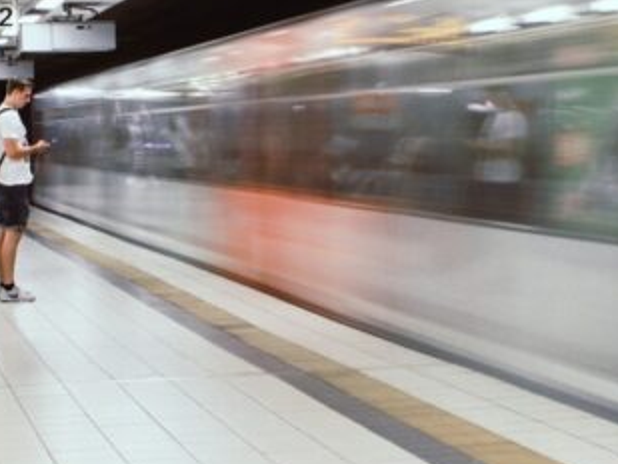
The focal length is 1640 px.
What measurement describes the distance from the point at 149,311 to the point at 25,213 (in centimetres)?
149

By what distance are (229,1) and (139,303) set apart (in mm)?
14198

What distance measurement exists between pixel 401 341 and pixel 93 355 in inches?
72.3

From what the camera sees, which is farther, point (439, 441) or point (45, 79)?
point (45, 79)

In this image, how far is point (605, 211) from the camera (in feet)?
24.4

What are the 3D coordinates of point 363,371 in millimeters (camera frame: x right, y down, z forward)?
(285, 730, 8648)

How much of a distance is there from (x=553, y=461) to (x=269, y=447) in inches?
46.3

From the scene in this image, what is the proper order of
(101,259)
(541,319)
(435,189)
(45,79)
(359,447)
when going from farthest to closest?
(45,79) → (101,259) → (435,189) → (541,319) → (359,447)

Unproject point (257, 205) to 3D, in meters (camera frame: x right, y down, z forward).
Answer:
(-0.45, -0.23, 14.15)

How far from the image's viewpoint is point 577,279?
7.66m

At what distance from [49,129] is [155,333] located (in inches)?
817

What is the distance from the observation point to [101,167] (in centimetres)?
2345

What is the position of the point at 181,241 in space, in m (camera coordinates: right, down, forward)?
(-1.35, 0.09, 17.33)

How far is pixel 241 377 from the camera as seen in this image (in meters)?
8.54

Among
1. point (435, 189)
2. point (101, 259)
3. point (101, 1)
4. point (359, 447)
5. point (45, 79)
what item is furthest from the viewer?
point (45, 79)

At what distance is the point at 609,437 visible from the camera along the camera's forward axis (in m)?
6.72

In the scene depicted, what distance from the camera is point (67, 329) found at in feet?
35.3

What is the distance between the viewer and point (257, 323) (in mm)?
10860

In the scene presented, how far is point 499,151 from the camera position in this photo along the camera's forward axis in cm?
869

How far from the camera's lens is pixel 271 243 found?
1353 centimetres

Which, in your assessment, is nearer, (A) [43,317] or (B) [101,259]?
(A) [43,317]

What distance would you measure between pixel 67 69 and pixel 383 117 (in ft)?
98.8
